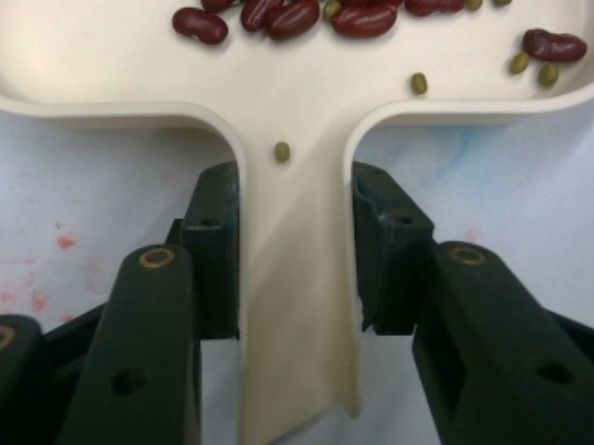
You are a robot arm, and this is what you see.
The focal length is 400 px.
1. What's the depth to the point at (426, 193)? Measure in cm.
about 11.5 cm
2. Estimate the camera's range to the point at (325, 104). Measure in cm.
about 10.3 cm
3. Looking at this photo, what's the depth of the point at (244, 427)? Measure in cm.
about 8.7 cm
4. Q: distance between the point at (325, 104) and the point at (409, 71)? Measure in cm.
about 2.3 cm
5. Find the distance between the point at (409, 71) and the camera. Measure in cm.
about 10.5 cm
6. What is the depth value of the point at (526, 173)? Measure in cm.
about 11.7 cm
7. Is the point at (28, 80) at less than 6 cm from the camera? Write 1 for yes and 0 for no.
0
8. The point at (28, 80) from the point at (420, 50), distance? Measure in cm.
about 10.0 cm
